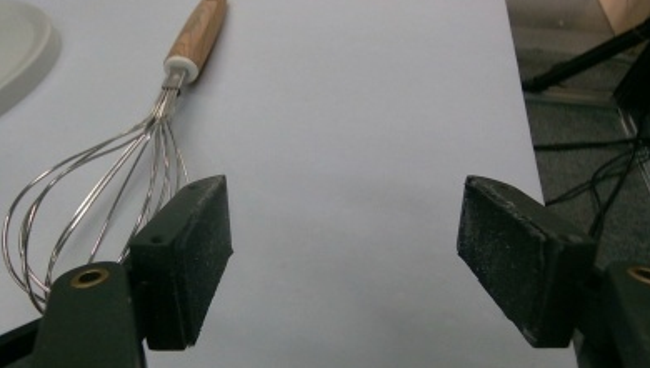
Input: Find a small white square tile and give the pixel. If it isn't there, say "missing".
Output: missing
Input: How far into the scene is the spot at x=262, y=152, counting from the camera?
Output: Roughly 7.4 inches.
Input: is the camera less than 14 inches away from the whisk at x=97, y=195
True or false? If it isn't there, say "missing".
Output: True.
